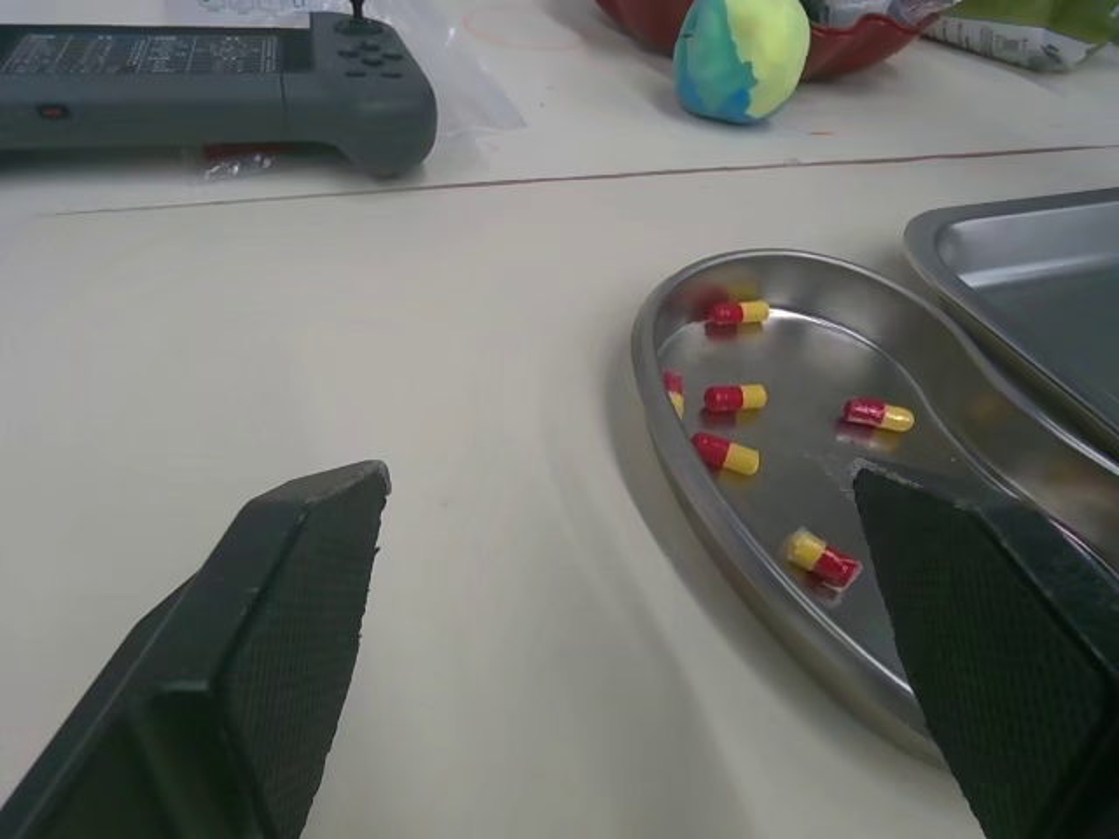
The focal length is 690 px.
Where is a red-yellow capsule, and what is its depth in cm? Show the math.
Position in the image: (868, 411)
Edge pixels: (844, 407), (913, 420)
Size in pixels = sqrt((913 - 844)**2 + (420 - 407)**2) = 70 px
Actual size ~ 2.1 cm
Depth = focal length * actual size / size in pixels = 690 * 2.1 / 70 = 20.7 cm
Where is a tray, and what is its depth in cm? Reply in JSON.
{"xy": [845, 332], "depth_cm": 24.2}
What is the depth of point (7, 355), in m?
0.191
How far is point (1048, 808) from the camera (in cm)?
6.2
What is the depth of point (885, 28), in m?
0.394
